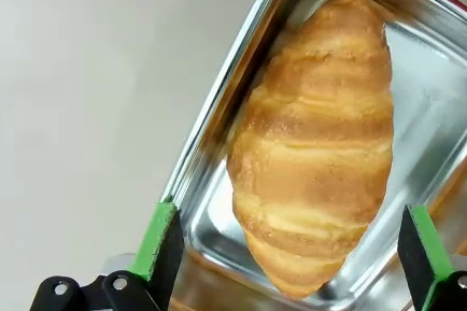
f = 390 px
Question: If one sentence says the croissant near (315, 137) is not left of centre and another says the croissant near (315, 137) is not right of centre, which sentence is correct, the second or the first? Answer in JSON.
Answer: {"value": "the first"}

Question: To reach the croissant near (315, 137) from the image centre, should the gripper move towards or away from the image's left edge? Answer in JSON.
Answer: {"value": "away from"}

